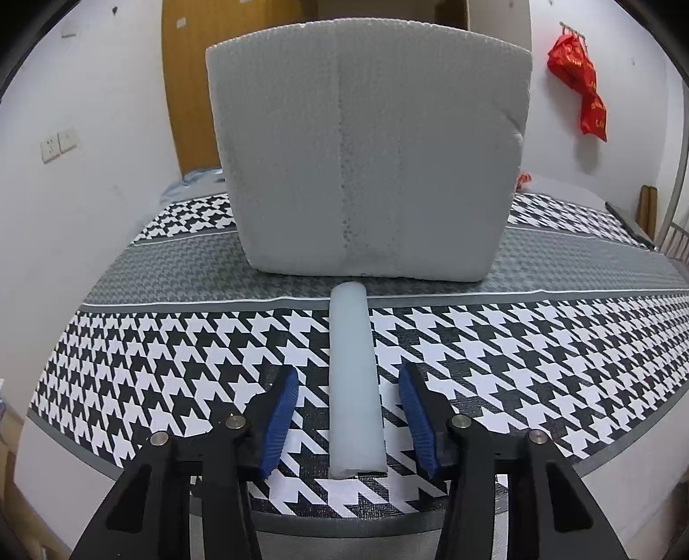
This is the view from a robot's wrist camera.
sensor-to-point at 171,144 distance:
44.2 inches.
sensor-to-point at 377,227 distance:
6.0 inches.
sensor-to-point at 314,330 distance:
5.7 inches.
